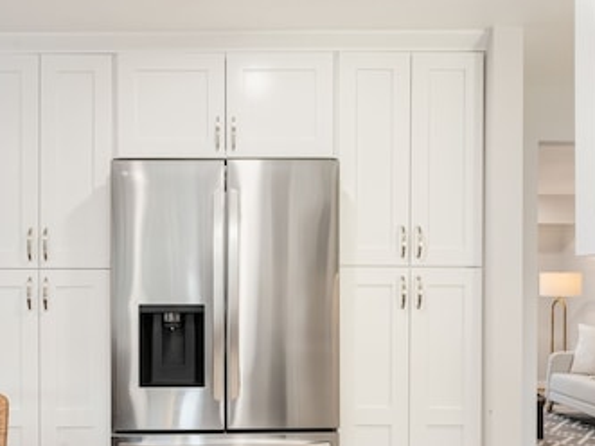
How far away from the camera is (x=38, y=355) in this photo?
2.65m

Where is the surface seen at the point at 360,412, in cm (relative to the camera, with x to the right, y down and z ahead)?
(26, 80, 277)

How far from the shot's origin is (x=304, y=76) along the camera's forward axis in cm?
285

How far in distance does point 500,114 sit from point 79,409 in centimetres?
213

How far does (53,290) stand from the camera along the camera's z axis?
8.80 ft

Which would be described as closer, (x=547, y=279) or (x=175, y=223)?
(x=175, y=223)

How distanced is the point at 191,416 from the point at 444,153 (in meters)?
1.52

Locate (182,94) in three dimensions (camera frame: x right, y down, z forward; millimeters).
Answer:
(-491, -539, 2788)

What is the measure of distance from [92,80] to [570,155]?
3537mm

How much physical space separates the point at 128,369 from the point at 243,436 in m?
0.52

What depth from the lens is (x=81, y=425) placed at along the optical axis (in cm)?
263

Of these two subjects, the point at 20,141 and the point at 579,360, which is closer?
the point at 20,141

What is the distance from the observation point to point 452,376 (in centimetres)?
282

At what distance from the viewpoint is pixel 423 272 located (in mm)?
2843

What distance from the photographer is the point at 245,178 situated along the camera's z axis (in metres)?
2.58

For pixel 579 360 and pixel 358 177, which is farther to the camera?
pixel 579 360

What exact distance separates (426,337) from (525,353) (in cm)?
89

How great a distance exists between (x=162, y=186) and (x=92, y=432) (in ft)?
3.54

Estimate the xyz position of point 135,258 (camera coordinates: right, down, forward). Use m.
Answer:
(-0.63, 0.14, 2.51)

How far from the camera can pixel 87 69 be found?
277 cm

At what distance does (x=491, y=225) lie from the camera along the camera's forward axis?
283 centimetres
